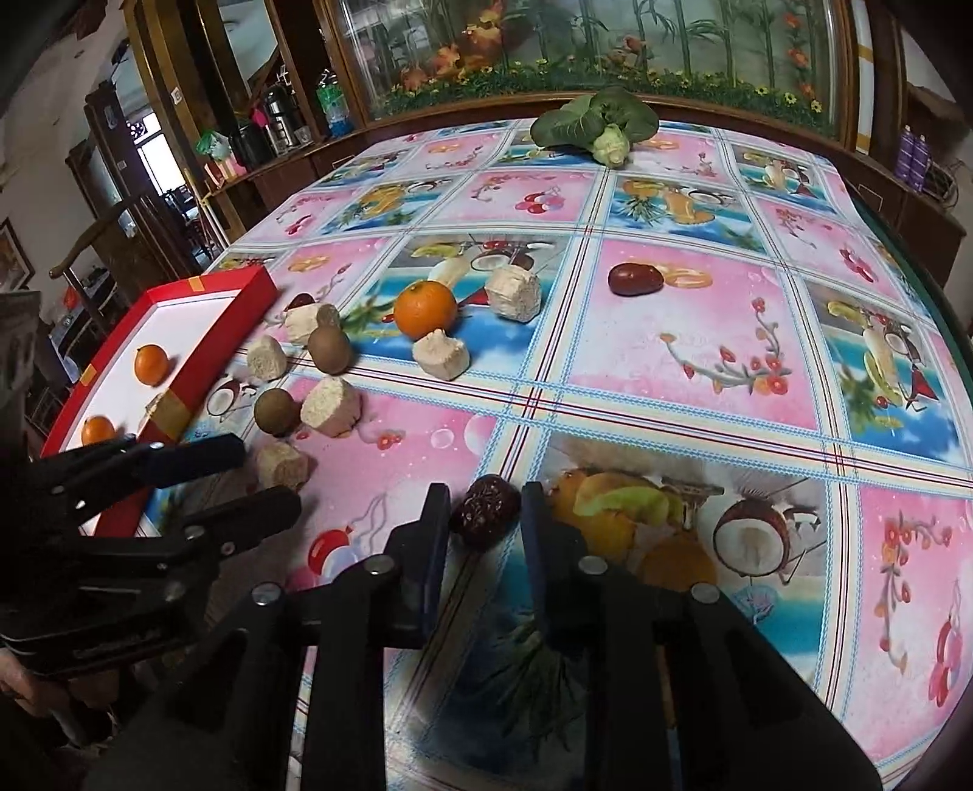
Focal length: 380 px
the dark wrinkled date near x=488, y=512 aperture needed: 1.8 cm
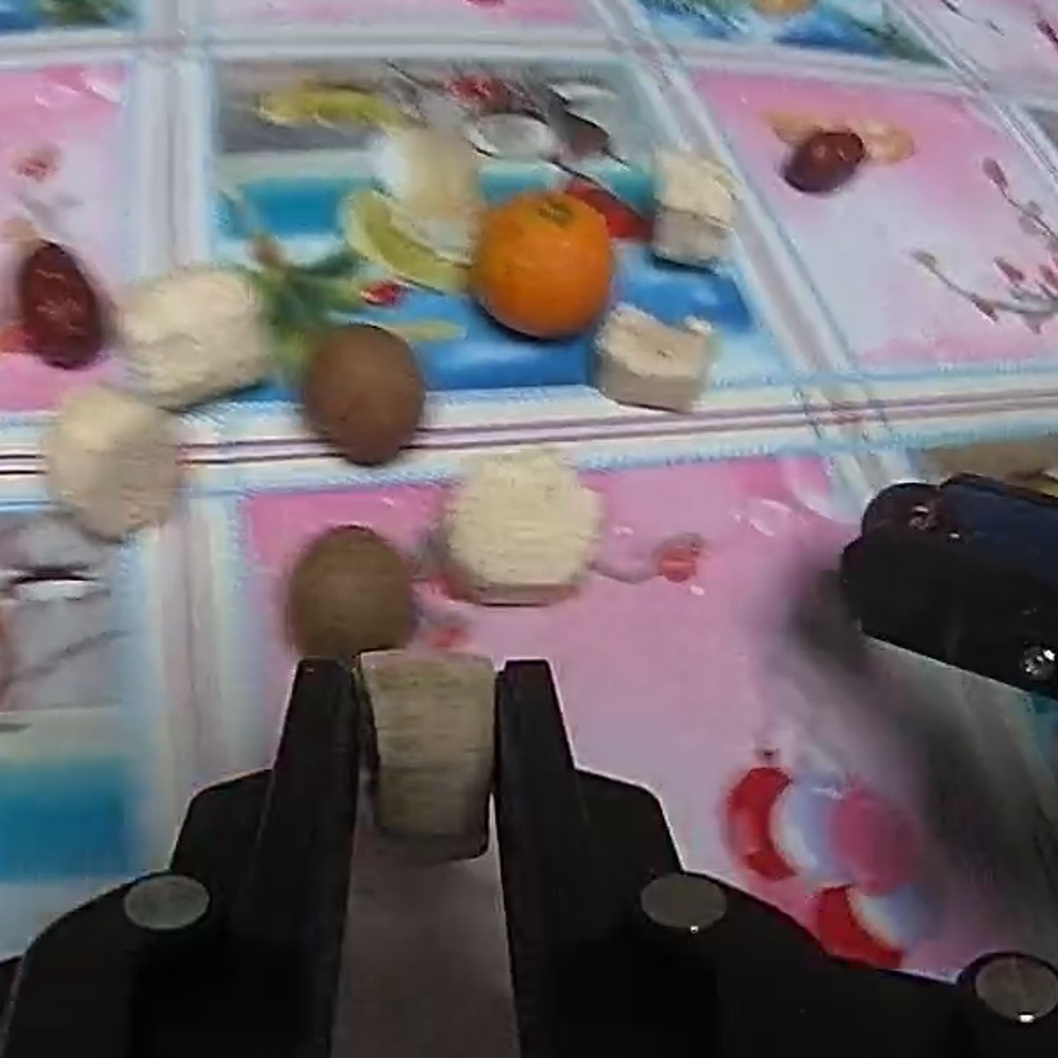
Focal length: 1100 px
the orange near x=547, y=243 aperture needed: 2.9 cm
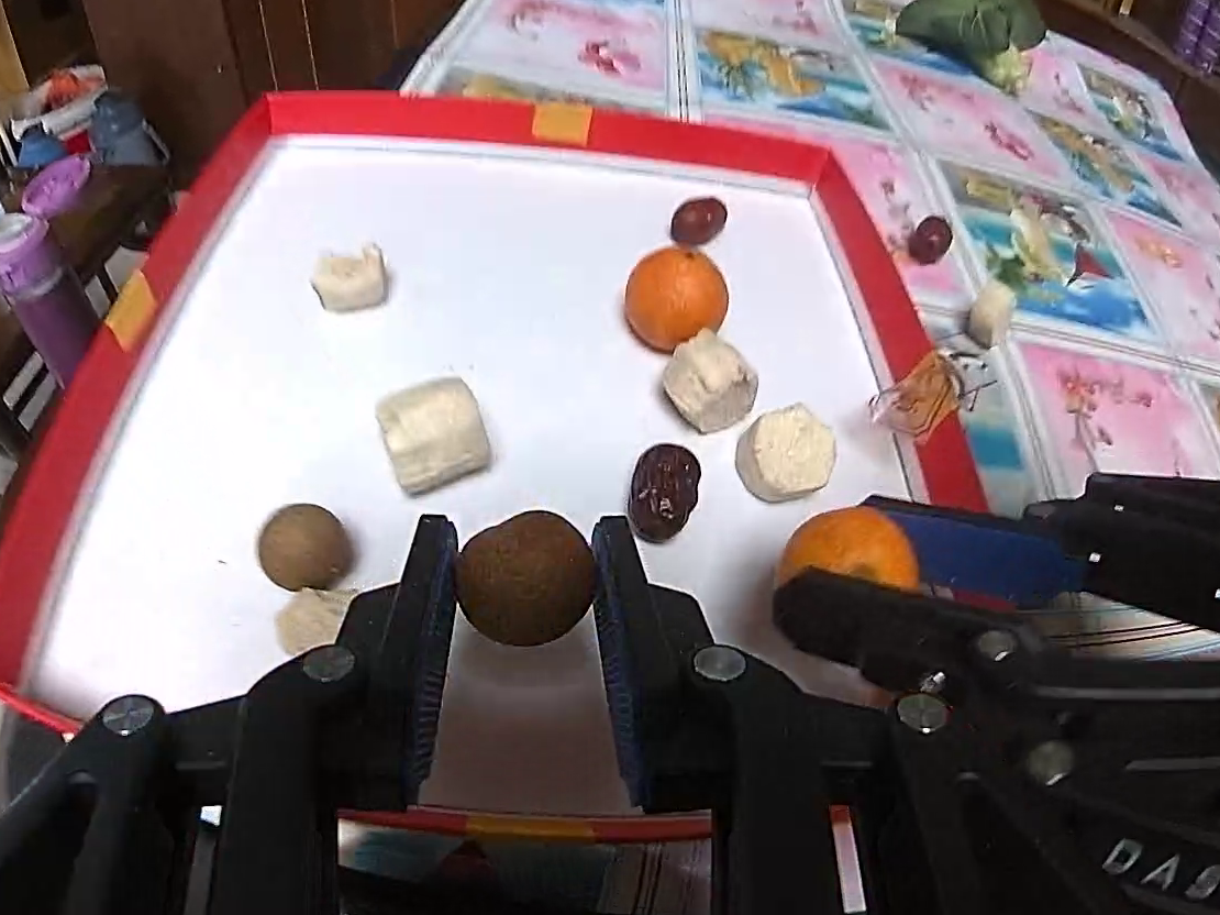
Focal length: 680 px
the small brown round fruit near x=521, y=570 aperture needed: 2.4 cm
